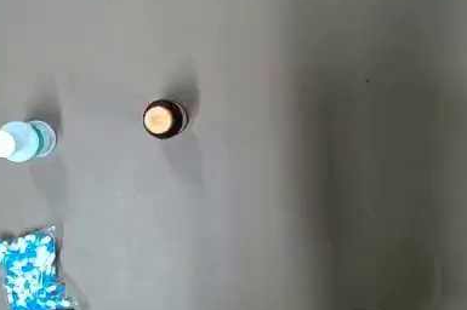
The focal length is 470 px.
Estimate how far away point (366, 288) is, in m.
0.63
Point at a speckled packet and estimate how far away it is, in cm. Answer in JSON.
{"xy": [36, 292], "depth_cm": 61.3}
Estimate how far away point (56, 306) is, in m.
0.62
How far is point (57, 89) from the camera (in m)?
0.59
